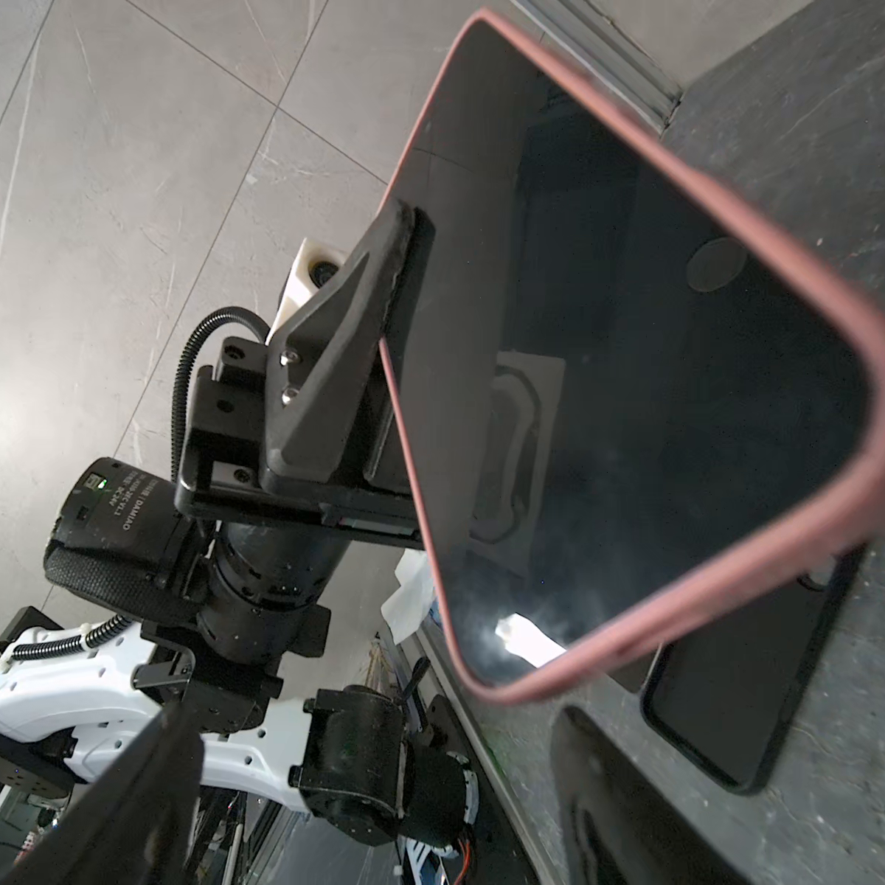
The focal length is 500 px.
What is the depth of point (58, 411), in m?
0.597
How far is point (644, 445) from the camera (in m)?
0.062
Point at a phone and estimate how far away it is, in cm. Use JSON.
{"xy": [671, 419], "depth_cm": 5.9}
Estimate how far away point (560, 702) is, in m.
0.376
